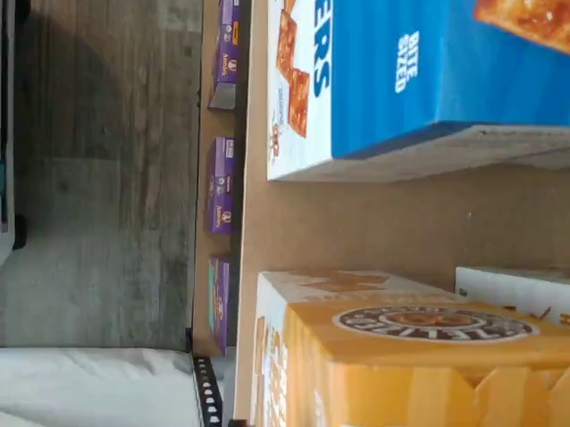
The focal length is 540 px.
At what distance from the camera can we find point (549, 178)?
0.36 metres

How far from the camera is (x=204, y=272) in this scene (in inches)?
38.15

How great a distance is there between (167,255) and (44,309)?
0.763 feet

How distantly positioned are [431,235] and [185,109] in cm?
77.5

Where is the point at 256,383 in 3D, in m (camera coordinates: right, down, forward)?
(-0.015, 0.092, 0.291)

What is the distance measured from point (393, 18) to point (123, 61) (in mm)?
954

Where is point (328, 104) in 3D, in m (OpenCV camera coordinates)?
(0.016, -0.039, 0.195)

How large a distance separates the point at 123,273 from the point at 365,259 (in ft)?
2.49

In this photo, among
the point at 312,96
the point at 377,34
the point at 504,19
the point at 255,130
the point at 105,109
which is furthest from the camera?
the point at 105,109

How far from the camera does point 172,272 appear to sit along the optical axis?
1021 millimetres

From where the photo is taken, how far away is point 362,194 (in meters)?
0.33

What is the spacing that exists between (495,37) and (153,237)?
3.119ft

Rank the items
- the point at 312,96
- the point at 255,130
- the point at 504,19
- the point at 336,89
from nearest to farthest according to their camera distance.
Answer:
the point at 504,19
the point at 336,89
the point at 312,96
the point at 255,130

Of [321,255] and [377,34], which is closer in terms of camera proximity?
[377,34]

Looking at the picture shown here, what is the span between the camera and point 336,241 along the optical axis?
12.90 inches

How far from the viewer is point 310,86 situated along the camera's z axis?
21.8 centimetres

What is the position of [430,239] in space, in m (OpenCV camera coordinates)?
(0.092, 0.017, 0.341)

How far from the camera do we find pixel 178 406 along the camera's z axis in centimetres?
95.0

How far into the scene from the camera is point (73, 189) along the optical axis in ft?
3.24

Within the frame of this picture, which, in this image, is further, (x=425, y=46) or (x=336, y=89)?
(x=336, y=89)

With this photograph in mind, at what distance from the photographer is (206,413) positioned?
2.175ft

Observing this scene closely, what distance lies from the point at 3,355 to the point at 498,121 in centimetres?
100.6

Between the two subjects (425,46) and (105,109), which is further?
(105,109)
